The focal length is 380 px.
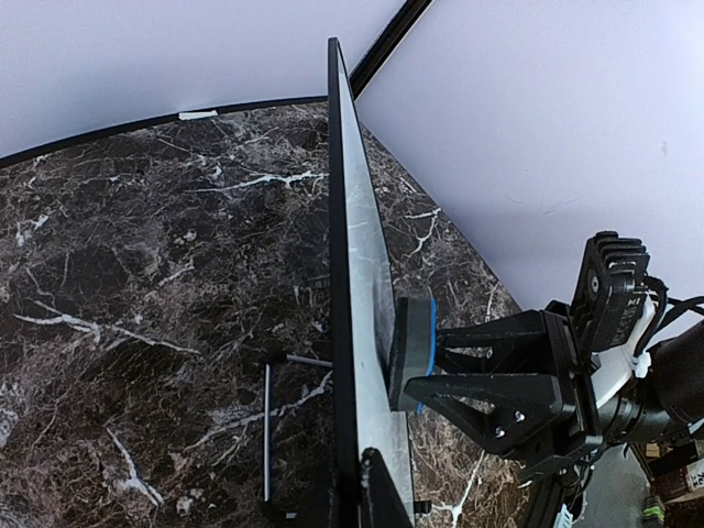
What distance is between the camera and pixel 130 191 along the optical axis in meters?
0.35

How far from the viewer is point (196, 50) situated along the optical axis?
405 millimetres

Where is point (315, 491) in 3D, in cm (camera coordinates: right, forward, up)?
(-0.6, 7.1, -4.8)

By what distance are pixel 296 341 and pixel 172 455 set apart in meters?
0.17

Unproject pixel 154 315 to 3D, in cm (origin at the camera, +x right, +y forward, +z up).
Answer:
(-16.6, 30.5, -4.4)

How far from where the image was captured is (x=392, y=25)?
2.086ft

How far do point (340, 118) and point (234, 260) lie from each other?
255mm

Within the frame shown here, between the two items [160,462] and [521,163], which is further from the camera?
[521,163]

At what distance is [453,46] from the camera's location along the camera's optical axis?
60.9cm

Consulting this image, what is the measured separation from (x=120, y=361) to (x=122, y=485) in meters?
0.10

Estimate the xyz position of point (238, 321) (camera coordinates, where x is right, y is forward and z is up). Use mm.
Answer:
(-99, 349, -54)

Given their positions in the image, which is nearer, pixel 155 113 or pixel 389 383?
pixel 389 383

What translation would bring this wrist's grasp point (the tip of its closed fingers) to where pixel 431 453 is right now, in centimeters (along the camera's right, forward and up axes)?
(9.8, 28.6, -15.7)

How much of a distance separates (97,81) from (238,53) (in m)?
0.21

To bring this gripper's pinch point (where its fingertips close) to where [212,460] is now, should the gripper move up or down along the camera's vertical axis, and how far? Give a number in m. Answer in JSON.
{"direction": "down", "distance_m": 0.104}

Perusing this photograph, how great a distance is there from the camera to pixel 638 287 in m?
0.12

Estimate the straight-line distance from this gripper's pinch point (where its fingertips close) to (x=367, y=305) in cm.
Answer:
6.7

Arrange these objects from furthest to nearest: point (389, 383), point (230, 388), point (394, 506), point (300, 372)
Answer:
point (300, 372), point (230, 388), point (389, 383), point (394, 506)

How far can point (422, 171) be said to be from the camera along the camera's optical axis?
756 millimetres

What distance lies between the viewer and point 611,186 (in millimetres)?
540

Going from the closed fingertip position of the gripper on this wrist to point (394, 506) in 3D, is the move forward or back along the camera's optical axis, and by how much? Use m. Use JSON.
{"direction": "back", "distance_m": 0.028}

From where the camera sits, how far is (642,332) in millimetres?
134

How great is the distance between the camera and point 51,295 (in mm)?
257

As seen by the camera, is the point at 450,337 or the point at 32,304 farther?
the point at 32,304

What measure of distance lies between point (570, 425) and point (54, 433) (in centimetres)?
34.2

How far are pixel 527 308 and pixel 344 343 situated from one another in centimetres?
74.1

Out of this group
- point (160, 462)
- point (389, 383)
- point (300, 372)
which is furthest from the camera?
point (300, 372)
